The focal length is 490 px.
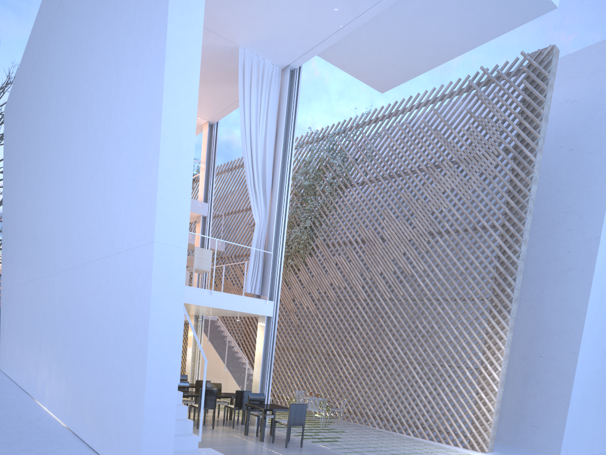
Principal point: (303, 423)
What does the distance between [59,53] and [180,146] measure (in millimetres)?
3250

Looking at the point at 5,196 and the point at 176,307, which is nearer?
the point at 176,307

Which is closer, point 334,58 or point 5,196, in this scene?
point 334,58

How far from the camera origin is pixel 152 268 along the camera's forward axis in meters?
2.65

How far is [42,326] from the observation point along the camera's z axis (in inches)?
210

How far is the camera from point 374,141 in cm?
648

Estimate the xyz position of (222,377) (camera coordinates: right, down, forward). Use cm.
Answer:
(-134, -76, 810)

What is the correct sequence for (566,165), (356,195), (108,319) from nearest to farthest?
(108,319), (566,165), (356,195)

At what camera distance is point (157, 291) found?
2686mm

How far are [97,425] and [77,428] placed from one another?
2.11ft

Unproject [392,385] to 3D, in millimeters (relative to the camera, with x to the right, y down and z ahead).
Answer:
(1441, -612, 7825)

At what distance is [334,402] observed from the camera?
7.10 metres

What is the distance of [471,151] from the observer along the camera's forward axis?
543cm

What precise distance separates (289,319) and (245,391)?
2.93 metres

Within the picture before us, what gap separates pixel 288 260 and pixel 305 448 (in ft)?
13.1

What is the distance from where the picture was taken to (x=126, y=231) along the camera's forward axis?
9.84 ft

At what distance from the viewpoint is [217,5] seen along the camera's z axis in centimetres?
418

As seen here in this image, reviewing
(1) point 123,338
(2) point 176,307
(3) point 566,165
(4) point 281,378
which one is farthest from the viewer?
(4) point 281,378

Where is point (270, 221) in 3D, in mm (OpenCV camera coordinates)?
(-346, -2158, 5217)

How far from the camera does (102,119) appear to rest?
3.44m

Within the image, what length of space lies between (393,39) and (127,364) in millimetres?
4249

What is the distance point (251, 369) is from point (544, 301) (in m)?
4.59

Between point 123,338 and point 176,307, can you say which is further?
point 123,338
